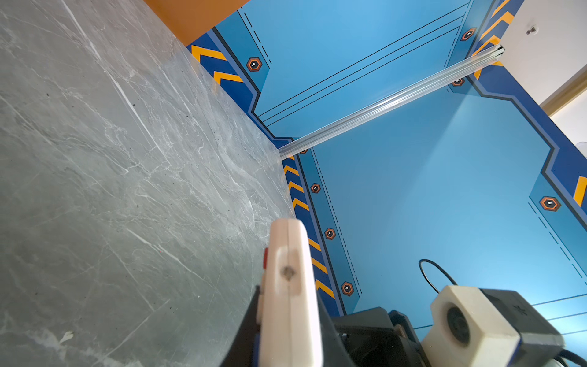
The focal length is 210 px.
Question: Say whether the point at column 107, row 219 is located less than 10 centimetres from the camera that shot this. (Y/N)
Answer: N

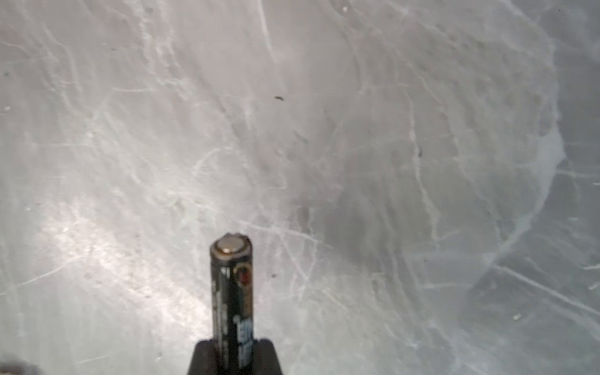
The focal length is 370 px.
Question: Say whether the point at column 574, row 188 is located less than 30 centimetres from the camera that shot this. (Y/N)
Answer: Y

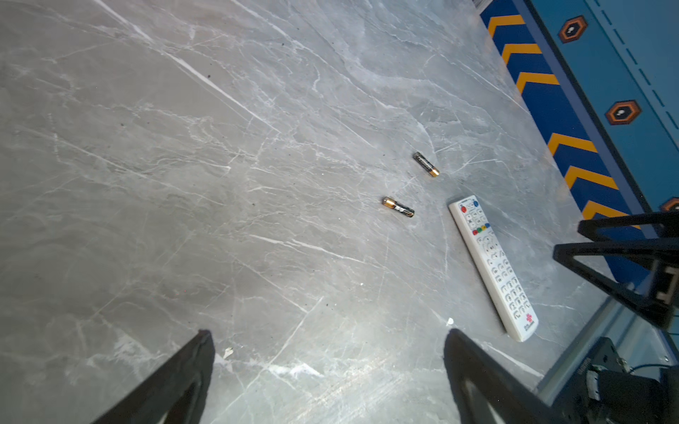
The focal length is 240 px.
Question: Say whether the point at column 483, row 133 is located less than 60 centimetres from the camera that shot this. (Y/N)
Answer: Y

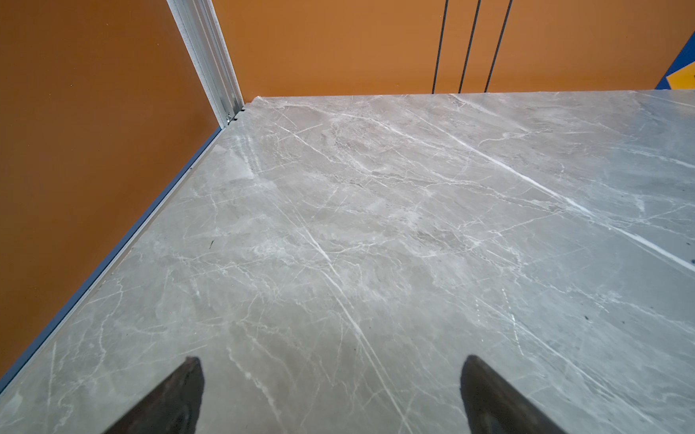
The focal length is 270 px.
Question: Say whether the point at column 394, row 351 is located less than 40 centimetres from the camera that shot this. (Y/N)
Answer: Y

